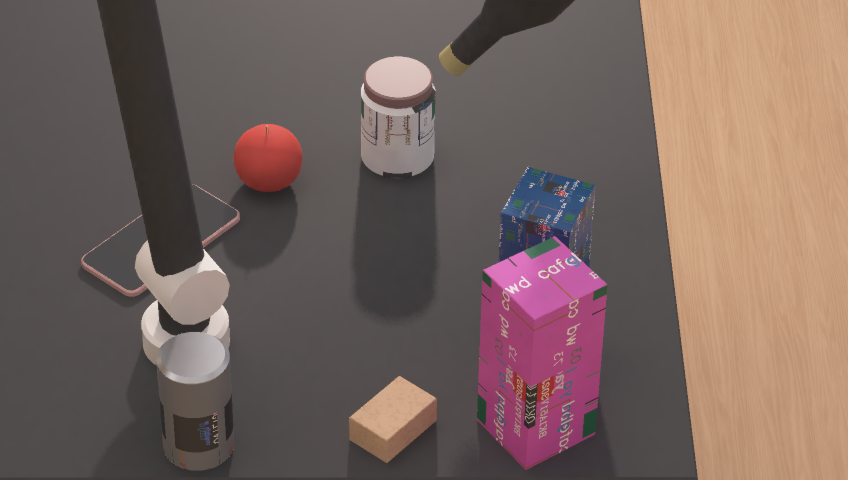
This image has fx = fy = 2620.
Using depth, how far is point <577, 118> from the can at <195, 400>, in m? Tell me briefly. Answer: I'd say 0.6 m.
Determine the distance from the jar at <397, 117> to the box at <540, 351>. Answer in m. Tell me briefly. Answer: The distance is about 0.4 m.
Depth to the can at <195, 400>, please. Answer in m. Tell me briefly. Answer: Close to 2.4 m.
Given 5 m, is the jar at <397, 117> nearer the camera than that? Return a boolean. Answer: True
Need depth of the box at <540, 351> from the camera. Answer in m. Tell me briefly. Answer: 2.3 m, roughly.
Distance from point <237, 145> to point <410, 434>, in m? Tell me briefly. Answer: Best guess: 0.4 m.
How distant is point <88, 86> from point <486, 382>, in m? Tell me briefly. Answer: approx 0.7 m
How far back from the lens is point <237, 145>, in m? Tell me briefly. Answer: 2.7 m or so.
